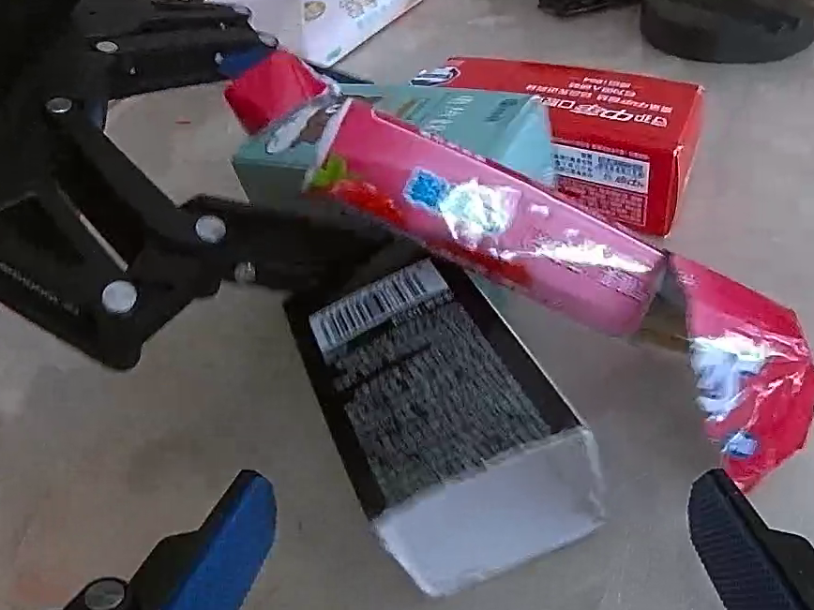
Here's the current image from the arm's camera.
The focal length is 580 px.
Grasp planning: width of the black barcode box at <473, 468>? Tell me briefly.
For the black barcode box at <473, 468>, the width is 3.9cm.

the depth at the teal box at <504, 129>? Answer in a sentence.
Measured from the camera, the teal box at <504, 129> is 14.1cm away.

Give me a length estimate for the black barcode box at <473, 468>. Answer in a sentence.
Taking its longest dimension, the black barcode box at <473, 468> measures about 7.3cm.

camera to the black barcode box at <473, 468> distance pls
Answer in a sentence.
The black barcode box at <473, 468> lies at roughly 9.4cm from the camera.

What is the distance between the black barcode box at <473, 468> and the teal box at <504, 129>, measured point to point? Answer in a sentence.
The real-world distance between the black barcode box at <473, 468> and the teal box at <504, 129> is approximately 8.7cm.

